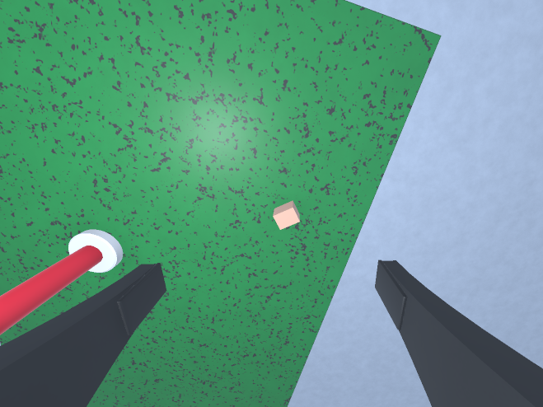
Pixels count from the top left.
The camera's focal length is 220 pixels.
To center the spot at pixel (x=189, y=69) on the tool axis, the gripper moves 15 cm left and 15 cm up.
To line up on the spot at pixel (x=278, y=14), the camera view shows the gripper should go up.
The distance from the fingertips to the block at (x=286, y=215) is 30 cm.
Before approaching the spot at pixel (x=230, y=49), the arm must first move 8 cm left and 18 cm up.
